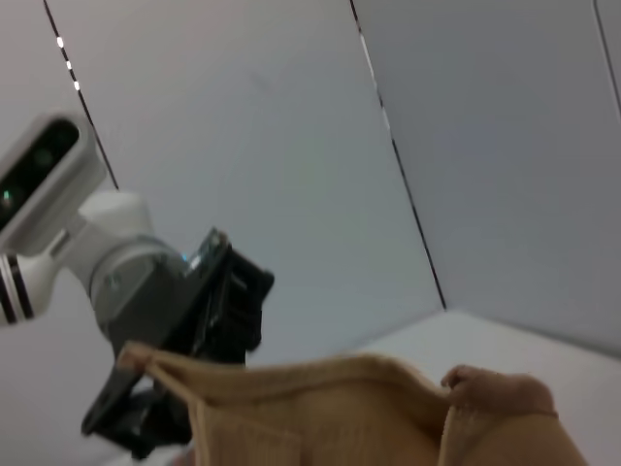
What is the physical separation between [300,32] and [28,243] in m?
0.66

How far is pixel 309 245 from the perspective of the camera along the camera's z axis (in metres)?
0.89

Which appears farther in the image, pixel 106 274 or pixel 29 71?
pixel 29 71

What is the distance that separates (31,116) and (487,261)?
0.63m

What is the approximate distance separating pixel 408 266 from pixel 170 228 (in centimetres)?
37.9

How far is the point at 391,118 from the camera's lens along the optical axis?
89.3cm

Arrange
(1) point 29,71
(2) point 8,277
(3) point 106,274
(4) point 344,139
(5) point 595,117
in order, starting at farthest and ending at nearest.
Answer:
(4) point 344,139 → (1) point 29,71 → (5) point 595,117 → (2) point 8,277 → (3) point 106,274

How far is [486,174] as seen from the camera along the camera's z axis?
74.5 cm

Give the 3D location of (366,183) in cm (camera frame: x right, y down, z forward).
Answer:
(7.6, -8.0, 91.1)

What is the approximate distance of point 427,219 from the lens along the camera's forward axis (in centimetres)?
90.9

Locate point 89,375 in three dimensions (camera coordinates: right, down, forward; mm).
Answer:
(-306, 189, 798)

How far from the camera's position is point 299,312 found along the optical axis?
89.4 cm

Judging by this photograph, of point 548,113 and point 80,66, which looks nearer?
point 548,113

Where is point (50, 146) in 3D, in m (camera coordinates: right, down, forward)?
(-0.119, -0.039, 0.264)

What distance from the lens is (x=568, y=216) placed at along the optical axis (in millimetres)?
651

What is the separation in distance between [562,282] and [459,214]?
18.1 cm

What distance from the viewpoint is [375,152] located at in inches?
35.87

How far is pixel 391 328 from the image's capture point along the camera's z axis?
94.8 centimetres

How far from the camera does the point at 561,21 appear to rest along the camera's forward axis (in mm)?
567

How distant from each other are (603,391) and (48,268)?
528 mm

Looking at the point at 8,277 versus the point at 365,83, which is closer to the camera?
the point at 8,277

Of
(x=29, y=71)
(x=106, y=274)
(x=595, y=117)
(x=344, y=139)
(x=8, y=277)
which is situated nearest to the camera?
(x=106, y=274)

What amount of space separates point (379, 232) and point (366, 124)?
169 millimetres
